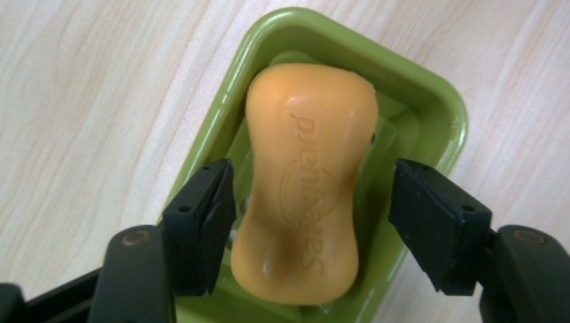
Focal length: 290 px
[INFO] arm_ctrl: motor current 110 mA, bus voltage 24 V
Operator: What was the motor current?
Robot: 110 mA
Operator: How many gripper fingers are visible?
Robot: Two
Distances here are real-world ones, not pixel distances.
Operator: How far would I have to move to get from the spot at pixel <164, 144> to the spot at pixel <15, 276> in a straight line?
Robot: 0.10 m
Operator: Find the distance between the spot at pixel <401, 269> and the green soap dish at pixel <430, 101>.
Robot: 0.09 m
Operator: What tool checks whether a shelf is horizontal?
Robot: A spirit level
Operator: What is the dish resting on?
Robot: The dish is on a light surface with a wood-grain look.
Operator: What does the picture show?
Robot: An orange bar of soap lies in a green dish, with black gripper fingers on either side.
